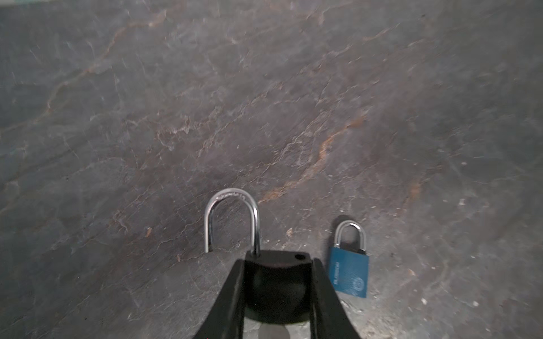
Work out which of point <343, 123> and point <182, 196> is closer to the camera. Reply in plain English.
Pretty sure it's point <182, 196>.
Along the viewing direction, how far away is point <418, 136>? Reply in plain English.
About 24.1 centimeters.
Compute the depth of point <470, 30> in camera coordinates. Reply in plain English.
About 30.6 centimeters.
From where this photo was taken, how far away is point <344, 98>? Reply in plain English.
About 25.1 centimeters from the camera.
